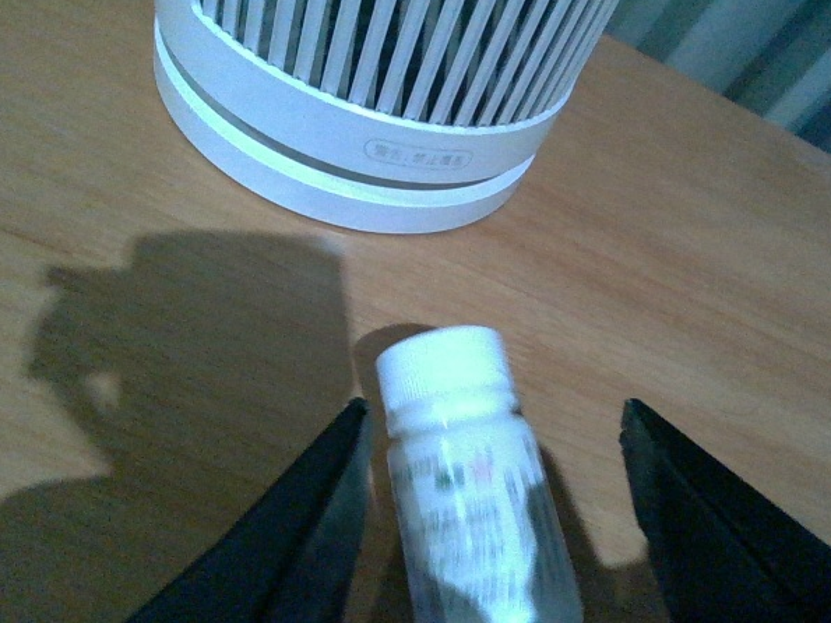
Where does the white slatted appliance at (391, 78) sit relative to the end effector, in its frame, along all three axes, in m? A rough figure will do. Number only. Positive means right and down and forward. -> (-0.02, -0.04, +0.09)
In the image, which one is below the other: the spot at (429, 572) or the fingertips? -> the spot at (429, 572)
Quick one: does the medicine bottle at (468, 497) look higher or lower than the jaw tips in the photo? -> lower
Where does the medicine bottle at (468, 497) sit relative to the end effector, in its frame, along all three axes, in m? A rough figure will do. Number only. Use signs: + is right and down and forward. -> (+0.00, +0.02, +0.00)
